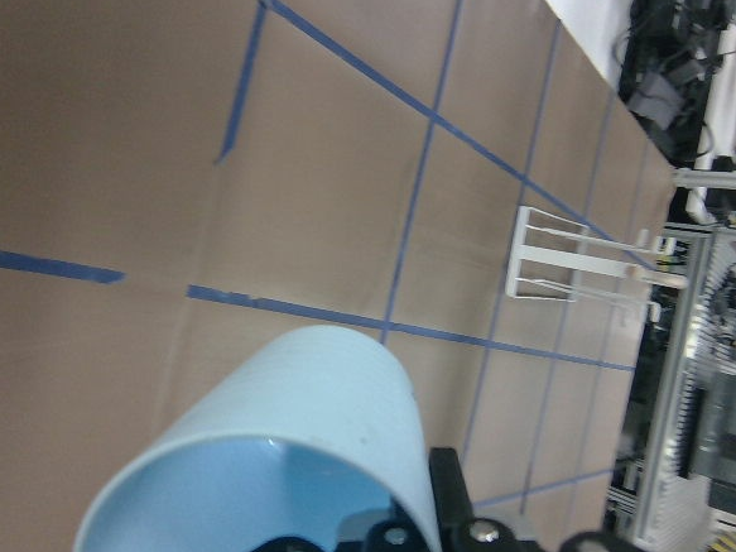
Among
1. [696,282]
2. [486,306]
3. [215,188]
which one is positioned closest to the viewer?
[215,188]

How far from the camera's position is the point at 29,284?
0.373 meters

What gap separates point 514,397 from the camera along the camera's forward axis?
929 mm

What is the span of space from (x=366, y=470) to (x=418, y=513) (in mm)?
13

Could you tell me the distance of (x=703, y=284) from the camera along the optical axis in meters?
1.836

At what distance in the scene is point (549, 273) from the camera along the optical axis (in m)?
0.943

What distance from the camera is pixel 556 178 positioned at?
902 millimetres

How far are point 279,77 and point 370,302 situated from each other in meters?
0.248

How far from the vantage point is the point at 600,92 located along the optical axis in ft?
3.182

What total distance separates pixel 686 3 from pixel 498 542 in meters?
1.446

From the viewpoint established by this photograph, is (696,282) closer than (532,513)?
No

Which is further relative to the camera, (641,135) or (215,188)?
(641,135)

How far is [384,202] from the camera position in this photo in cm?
61.2

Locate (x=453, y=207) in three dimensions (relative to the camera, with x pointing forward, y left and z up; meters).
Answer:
(0.710, -0.104, 0.083)

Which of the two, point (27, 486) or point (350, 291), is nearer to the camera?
point (27, 486)

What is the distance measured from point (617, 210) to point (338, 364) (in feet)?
3.608

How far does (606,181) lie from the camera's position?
105.9cm

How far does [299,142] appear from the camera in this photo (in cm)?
51.4

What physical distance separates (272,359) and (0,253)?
281 mm

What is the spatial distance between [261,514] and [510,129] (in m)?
0.689

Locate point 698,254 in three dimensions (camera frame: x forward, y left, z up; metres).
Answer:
(1.834, -1.046, 0.068)

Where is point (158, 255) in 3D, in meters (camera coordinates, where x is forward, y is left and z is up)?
(0.434, 0.154, 0.015)

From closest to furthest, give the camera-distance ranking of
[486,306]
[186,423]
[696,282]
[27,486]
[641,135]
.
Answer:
[186,423]
[27,486]
[486,306]
[641,135]
[696,282]
